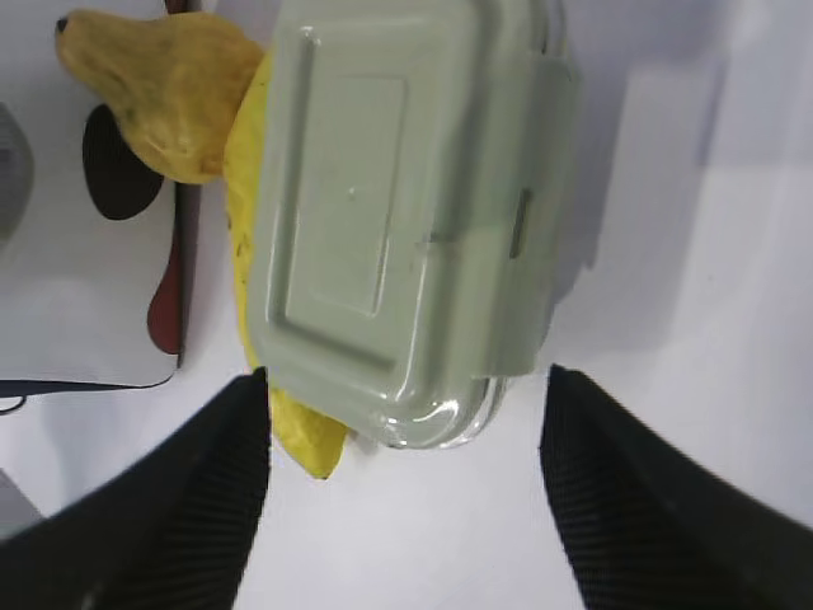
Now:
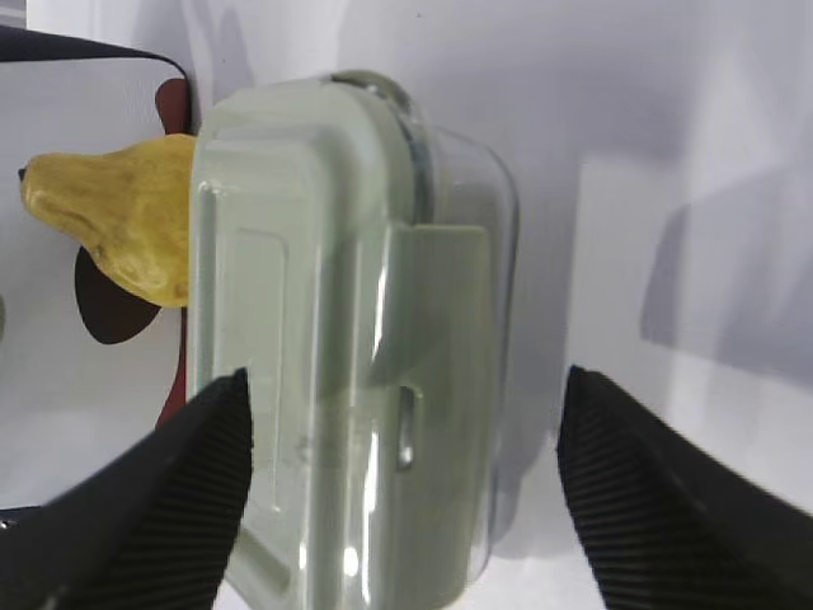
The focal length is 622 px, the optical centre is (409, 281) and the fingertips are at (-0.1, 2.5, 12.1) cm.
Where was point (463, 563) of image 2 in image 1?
[537, 346]
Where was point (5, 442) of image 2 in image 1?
[9, 311]
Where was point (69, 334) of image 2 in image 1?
[76, 204]
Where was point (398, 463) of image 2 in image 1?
[513, 250]
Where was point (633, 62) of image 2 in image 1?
out of view
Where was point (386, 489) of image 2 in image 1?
[502, 271]
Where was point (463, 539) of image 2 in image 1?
[539, 327]
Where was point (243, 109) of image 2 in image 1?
out of view
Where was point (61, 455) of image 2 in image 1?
[60, 330]
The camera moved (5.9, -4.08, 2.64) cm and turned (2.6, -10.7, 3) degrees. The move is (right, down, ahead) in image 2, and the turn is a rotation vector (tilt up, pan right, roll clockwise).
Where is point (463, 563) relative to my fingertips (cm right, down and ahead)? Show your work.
In image 1: (537, 346)
Lens distortion: small
Corrected for the turn = (537, 346) rotated by (-2.6, 10.7, -3) degrees = (670, 369)
Parallax in x = 670 − 463 = 207 px
Pixels from centre = 670 − 409 = 261 px
Depth = (focal length × move right − pixels from centre × move ahead) ÷ parallax = (622 × 5.9 − 261 × 2.64) ÷ 207 = (3669.8 − 689.04) ÷ 207 = 2980.76 ÷ 207 = 14.4 cm
Right of the camera = (x − centre x) × depth ÷ focal length = (463 − 409) × 14.4 ÷ 622 = 1.3 cm
Down from the camera = (y − centre y) × depth ÷ focal length = (563 − 281) × 14.4 ÷ 622 = 6.5 cm
Offset = (right, down, depth) − fingertips = (1.3, 6.5, 14.4) − (-0.1, 2.5, 12.1) = (1.4, 4.0, 2.3) cm
Between the fingers? no
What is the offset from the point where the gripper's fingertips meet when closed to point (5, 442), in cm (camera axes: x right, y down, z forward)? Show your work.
In image 1: (9, 311)
Lens distortion: small
Corrected for the turn = (9, 311) rotated by (-2.6, 10.7, -3) degrees = (159, 352)
Parallax in x = 159 − 5 = 154 px
Pixels from centre = 159 − 409 = -250 px
Depth = (focal length × move right − pixels from centre × move ahead) ÷ parallax = (622 × 5.9 − (-250) × 2.64) ÷ 154 = (3669.8 − (-660)) ÷ 154 = 4329.8 ÷ 154 = 28.1 cm
Right of the camera ≈ -18.1 cm
Down from the camera ≈ 7.2 cm
Offset = (right, down, depth) − fingertips = (-18.1, 7.2, 28.1) − (-0.1, 2.5, 12.1) = (-18.0, 4.7, 16.0) cm
Between the fingers? no
